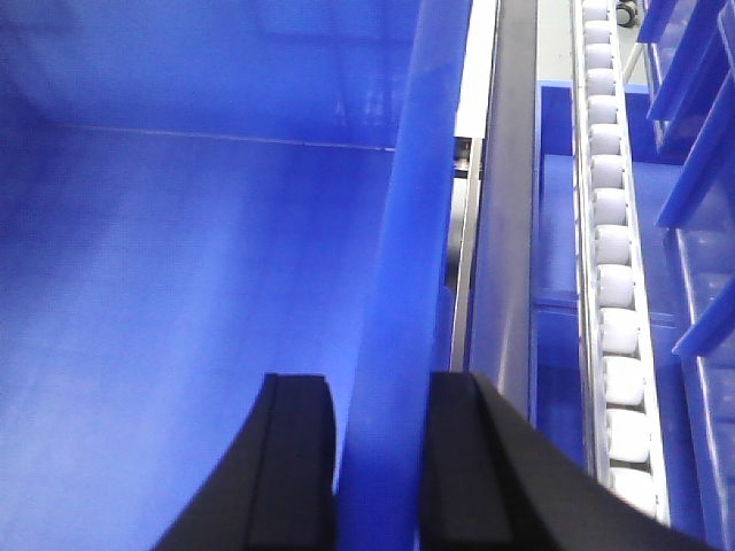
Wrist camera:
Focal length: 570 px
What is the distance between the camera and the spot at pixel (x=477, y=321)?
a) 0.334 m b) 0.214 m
a

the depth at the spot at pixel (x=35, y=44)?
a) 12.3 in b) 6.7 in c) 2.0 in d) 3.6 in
a

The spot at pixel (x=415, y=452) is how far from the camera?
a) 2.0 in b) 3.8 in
b

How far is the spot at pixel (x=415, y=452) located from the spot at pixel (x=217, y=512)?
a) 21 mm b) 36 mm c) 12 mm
b

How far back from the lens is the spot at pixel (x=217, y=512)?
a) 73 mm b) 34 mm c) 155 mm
a

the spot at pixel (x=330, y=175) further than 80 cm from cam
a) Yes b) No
b

